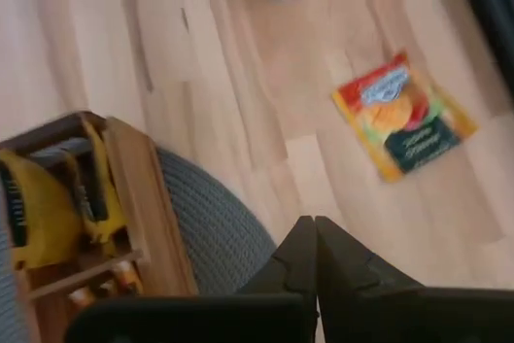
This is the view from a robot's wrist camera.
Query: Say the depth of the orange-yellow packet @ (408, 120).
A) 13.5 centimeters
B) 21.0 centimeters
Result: B)
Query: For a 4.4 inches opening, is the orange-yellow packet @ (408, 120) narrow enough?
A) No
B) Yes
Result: B)
